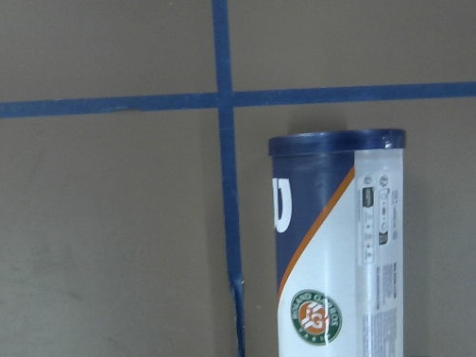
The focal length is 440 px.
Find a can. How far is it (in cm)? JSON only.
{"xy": [337, 182], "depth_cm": 22.3}
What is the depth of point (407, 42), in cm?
28.6
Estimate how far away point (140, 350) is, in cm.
30.0
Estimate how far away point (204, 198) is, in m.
0.292
